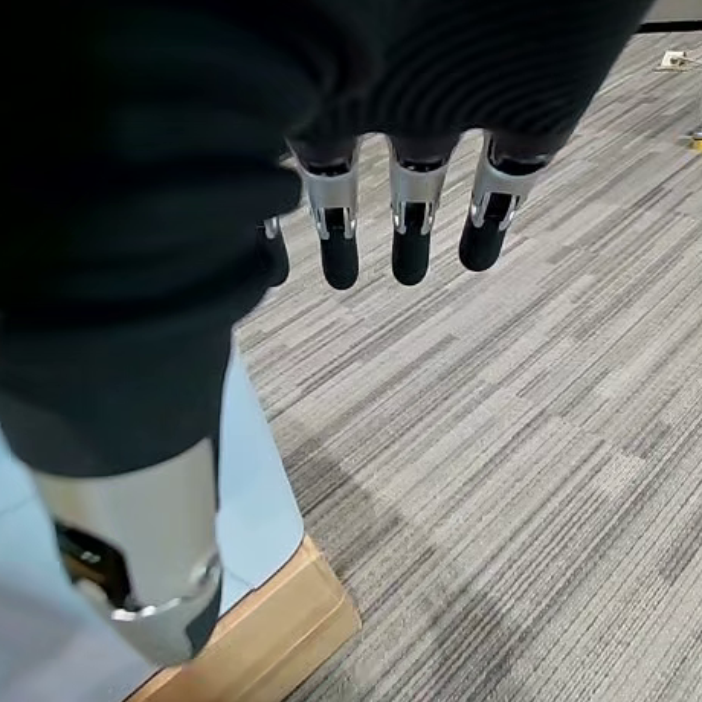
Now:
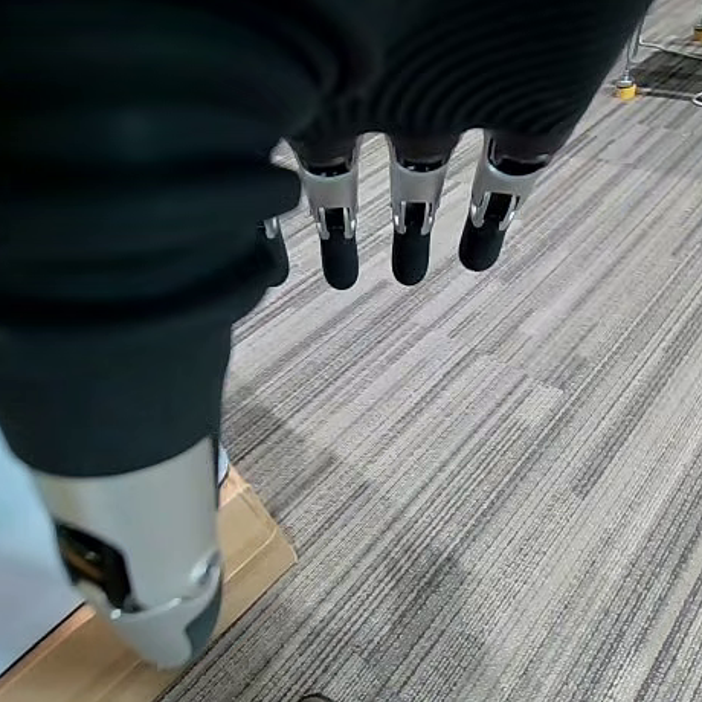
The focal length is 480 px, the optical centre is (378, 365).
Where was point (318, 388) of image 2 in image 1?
[383, 443]
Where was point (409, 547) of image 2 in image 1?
[478, 623]
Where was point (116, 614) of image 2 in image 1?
on the gripper
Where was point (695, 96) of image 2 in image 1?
out of view
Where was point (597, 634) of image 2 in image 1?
out of view
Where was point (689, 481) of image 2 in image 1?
out of view
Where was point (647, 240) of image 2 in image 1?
out of view
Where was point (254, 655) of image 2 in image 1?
out of view
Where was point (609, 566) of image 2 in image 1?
out of view
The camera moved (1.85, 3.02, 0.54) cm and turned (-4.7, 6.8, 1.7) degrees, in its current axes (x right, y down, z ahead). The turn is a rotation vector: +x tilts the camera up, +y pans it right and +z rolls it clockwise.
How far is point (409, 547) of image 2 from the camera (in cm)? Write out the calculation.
Same point in image 1: (478, 623)
Lens distortion: small
Corrected for the turn = (478, 623) rotated by (4.7, -6.8, -1.7) degrees = (424, 568)
Parallax in y = 568 - 547 = 21 px
Pixels from centre = 568 - 365 = 203 px
Depth = (focal length * move down - pixels from centre * move ahead) / parallax = (480 * 3.02 - 203 * 0.54) / 21 = (1449.6 - 109.62) / 21 = 1339.98 / 21 = 63.8 cm
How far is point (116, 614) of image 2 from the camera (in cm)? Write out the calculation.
Same point in image 1: it moves with the camera, so can't triangulate
Estimated depth ~ 7.3 cm
